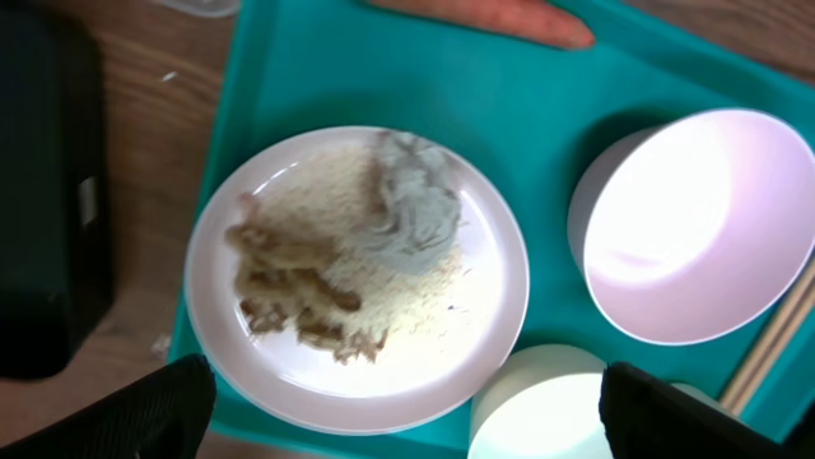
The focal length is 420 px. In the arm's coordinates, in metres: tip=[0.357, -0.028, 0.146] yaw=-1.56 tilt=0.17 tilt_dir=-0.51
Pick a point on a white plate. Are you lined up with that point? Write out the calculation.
White plate: at (361, 399)
Where the gripper would land: (388, 237)
Gap right in the image ~ -0.016 m
Gap up in the image ~ -0.121 m
Image right, in the arm's axes = (cos(yaw), sin(yaw)) = (cos(-1.56), sin(-1.56)) = (0.011, -1.000)
Image up, in the arm's axes = (-sin(yaw), cos(yaw)) = (1.000, 0.011)
Move = gap right * image right + gap up * image up = -0.016 * (0.011, -1.000) + (-0.121) * (1.000, 0.011) = (-0.121, 0.015) m
New position = tip + move = (0.357, -0.028) + (-0.121, 0.015) = (0.236, -0.013) m
Distance to move = sqrt((-0.121)**2 + 0.015**2) = 0.122 m
Lined up (within 0.02 m)? 0.122 >= 0.02, so no
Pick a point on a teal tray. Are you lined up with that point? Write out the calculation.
Teal tray: at (338, 63)
Where the gripper would land: (388, 237)
Gap right in the image ~ -0.023 m
Gap up in the image ~ 0.078 m
Image right, in the arm's axes = (cos(yaw), sin(yaw)) = (cos(-1.56), sin(-1.56)) = (0.011, -1.000)
Image up, in the arm's axes = (-sin(yaw), cos(yaw)) = (1.000, 0.011)
Move = gap right * image right + gap up * image up = -0.023 * (0.011, -1.000) + 0.078 * (1.000, 0.011) = (0.078, 0.024) m
New position = tip + move = (0.357, -0.028) + (0.078, 0.024) = (0.435, -0.004) m
Distance to move = sqrt(0.078**2 + 0.024**2) = 0.082 m
Lined up (within 0.02 m)? 0.082 >= 0.02, so no
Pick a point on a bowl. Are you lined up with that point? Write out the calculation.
Bowl: at (692, 211)
Where the gripper would land: (388, 237)
Gap right in the image ~ 0.177 m
Gap up in the image ~ 0.002 m
Image right, in the arm's axes = (cos(yaw), sin(yaw)) = (cos(-1.56), sin(-1.56)) = (0.011, -1.000)
Image up, in the arm's axes = (-sin(yaw), cos(yaw)) = (1.000, 0.011)
Move = gap right * image right + gap up * image up = 0.177 * (0.011, -1.000) + 0.002 * (1.000, 0.011) = (0.004, -0.177) m
New position = tip + move = (0.357, -0.028) + (0.004, -0.177) = (0.361, -0.205) m
Distance to move = sqrt(0.004**2 + (-0.177)**2) = 0.177 m
Lined up (within 0.02 m)? 0.177 >= 0.02, so no
